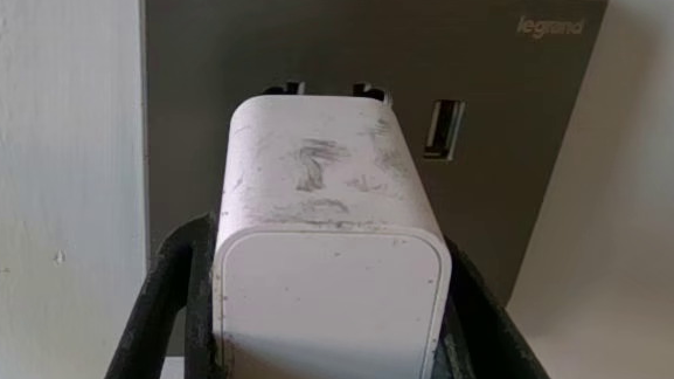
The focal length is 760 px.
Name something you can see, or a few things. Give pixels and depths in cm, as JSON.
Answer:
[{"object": "small white rounded cube adapter", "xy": [329, 315], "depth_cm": 9.9}, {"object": "dark grey square wall socket", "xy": [523, 80], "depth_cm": 16.6}]

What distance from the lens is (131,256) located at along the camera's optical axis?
177 mm

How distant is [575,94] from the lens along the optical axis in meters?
0.17

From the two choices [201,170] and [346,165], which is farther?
[201,170]

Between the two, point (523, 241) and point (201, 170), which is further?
point (523, 241)

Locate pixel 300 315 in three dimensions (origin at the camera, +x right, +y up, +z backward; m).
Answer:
(-0.005, -0.016, -0.098)

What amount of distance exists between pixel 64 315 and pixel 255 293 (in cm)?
10.4

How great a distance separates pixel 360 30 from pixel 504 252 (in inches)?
2.64

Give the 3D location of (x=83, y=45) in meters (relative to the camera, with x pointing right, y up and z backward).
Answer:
(-0.051, 0.029, -0.150)

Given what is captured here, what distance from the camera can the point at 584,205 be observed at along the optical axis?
0.20 metres

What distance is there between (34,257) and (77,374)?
3.8 cm

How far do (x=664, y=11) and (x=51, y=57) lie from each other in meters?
0.13

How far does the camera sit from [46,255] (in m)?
0.17

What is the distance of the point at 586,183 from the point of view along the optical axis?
192mm

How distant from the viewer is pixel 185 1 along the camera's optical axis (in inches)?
5.60

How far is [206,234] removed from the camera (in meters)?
0.12

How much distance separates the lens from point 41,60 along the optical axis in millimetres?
150

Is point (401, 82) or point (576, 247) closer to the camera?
point (401, 82)
